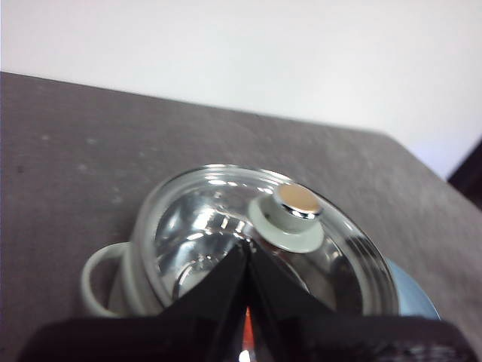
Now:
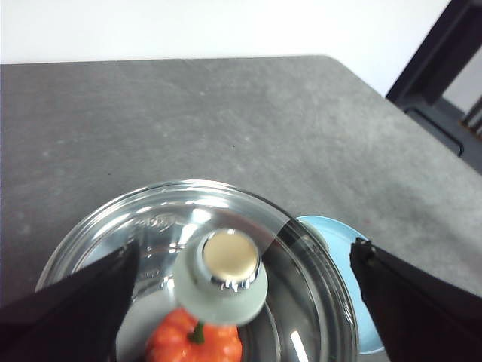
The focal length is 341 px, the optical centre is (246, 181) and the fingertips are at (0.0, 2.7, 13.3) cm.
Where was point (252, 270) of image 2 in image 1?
[313, 212]
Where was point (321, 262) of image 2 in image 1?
[367, 250]
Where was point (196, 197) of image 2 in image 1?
[263, 185]
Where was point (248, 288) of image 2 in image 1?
[308, 221]
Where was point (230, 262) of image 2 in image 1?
[297, 202]
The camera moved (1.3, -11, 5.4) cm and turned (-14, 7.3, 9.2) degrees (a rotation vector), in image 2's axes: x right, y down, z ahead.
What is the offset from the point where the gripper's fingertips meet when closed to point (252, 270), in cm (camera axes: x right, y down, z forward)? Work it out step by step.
Same point in image 1: (313, 212)
Lens distortion: small
With the camera's turn undone = (313, 212) rotated by (14, -7.3, -9.2) degrees = (267, 121)
Parallax in y = 121 - 270 = -149 px
Pixels from centre = 121 - 181 = -60 px
Depth = (focal length * move down - pixels from centre * move ahead) / parallax = (341 * (-11) - (-60) * 5.4) / (-149) = (-3751 - (-324)) / (-149) = -3427 / (-149) = 23.0 cm
Right of the camera = (x - centre x) * depth / focal length = (252 - 246) * 23.0 / 341 = 0.4 cm
Down from the camera = (y - centre y) * depth / focal length = (270 - 181) * 23.0 / 341 = 6.0 cm
From the fingertips = (right, down, depth) - fingertips = (0.4, 6.0, 23.0) - (0.0, 2.7, 13.3) = (0.4, 3.3, 9.7) cm
Between the fingers? no
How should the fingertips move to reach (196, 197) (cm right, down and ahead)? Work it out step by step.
Same point in image 1: (263, 185)
Lens distortion: small
With the camera's turn undone = (263, 185) rotated by (14, -7.3, -9.2) degrees = (213, 101)
Parallax in y = 101 - 197 = -96 px
Pixels from centre = 101 - 181 = -80 px
Depth = (focal length * move down - pixels from centre * move ahead) / parallax = (341 * (-11) - (-80) * 5.4) / (-96) = (-3751 - (-432)) / (-96) = -3319 / (-96) = 34.6 cm
Right of the camera = (x - centre x) * depth / focal length = (196 - 246) * 34.6 / 341 = -5.1 cm
Down from the camera = (y - centre y) * depth / focal length = (197 - 181) * 34.6 / 341 = 1.6 cm
From the fingertips = (right, down, depth) - fingertips = (-5.1, 1.6, 34.6) - (0.0, 2.7, 13.3) = (-5.1, -1.1, 21.3) cm
Between the fingers? no
